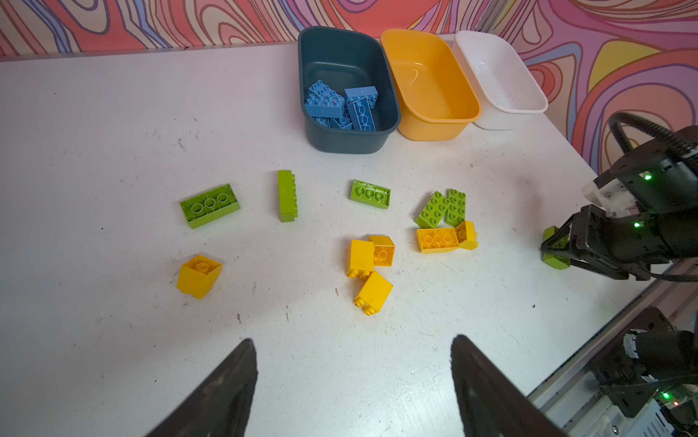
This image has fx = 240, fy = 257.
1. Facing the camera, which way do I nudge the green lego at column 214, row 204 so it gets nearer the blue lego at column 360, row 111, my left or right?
left
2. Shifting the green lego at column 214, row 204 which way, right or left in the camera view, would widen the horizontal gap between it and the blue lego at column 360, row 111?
left
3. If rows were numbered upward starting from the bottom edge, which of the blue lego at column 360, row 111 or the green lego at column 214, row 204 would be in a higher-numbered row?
the blue lego
